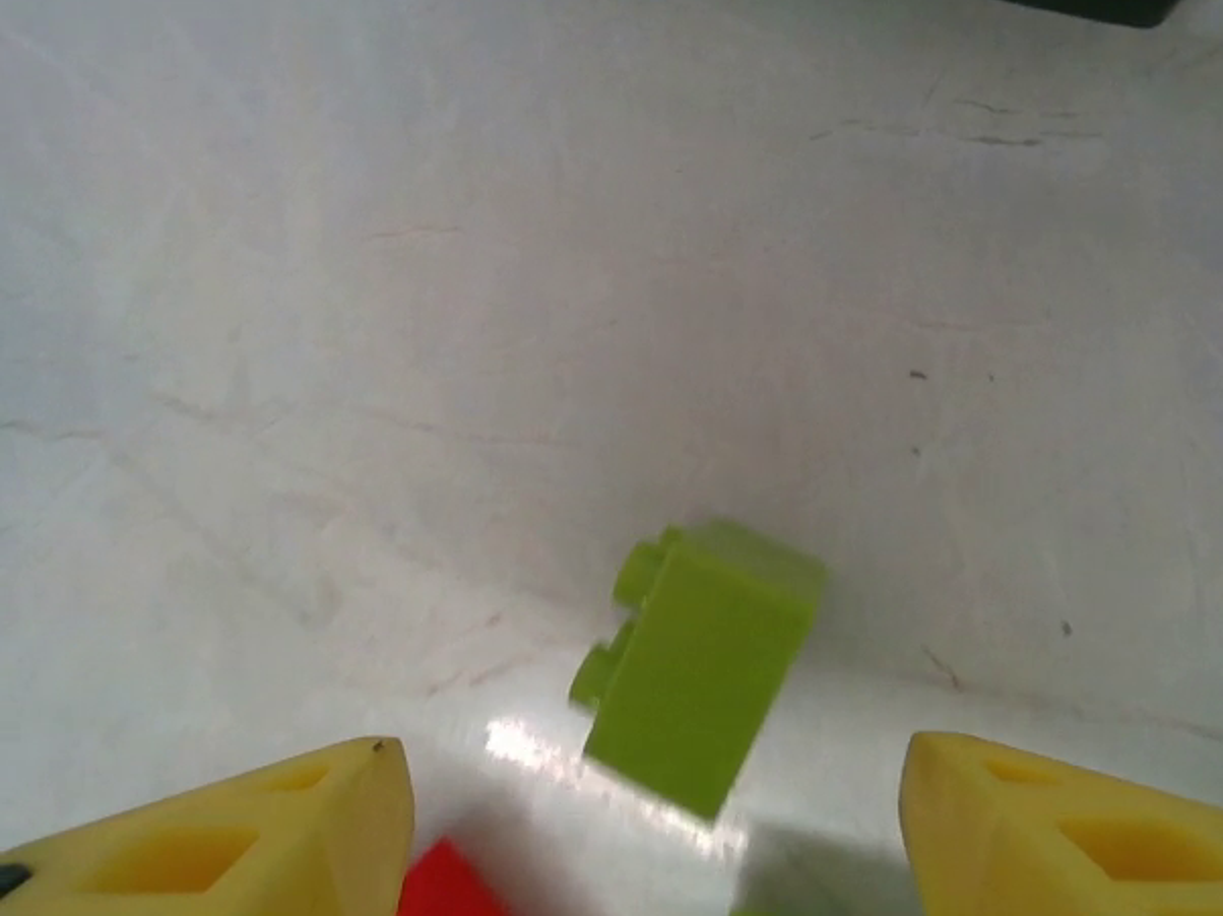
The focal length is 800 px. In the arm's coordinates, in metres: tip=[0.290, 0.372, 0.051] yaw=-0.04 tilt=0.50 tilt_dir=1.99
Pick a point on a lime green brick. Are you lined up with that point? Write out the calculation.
Lime green brick: at (695, 663)
Where the gripper would land: (666, 755)
Gap right in the picture ~ 0.005 m
Gap up in the picture ~ 0.012 m
Picture right, in the arm's axes = (cos(yaw), sin(yaw)) = (cos(-0.04), sin(-0.04)) = (0.999, -0.040)
Picture up, in the arm's axes = (-sin(yaw), cos(yaw)) = (0.040, 0.999)
Move = gap right * picture right + gap up * picture up = 0.005 * (0.999, -0.040) + 0.012 * (0.040, 0.999) = (0.005, 0.012) m
Target = tip + move = (0.290, 0.372) + (0.005, 0.012) = (0.295, 0.384) m
Length of the move = sqrt(0.005**2 + 0.012**2) = 0.013 m
Lined up (within 0.02 m)? 0.013 < 0.02, so yes
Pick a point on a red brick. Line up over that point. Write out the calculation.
Red brick: at (458, 910)
Where the gripper would land: (666, 755)
Gap right in the picture ~ -0.041 m
Gap up in the picture ~ -0.037 m
Picture right, in the arm's axes = (cos(yaw), sin(yaw)) = (cos(-0.04), sin(-0.04)) = (0.999, -0.040)
Picture up, in the arm's axes = (-sin(yaw), cos(yaw)) = (0.040, 0.999)
Move = gap right * picture right + gap up * picture up = -0.041 * (0.999, -0.040) + (-0.037) * (0.040, 0.999) = (-0.042, -0.035) m
Target = tip + move = (0.290, 0.372) + (-0.042, -0.035) = (0.248, 0.337) m
Length of the move = sqrt((-0.042)**2 + (-0.035)**2) = 0.055 m
Lined up to begin with (within 0.02 m)? 0.055 >= 0.02, so no
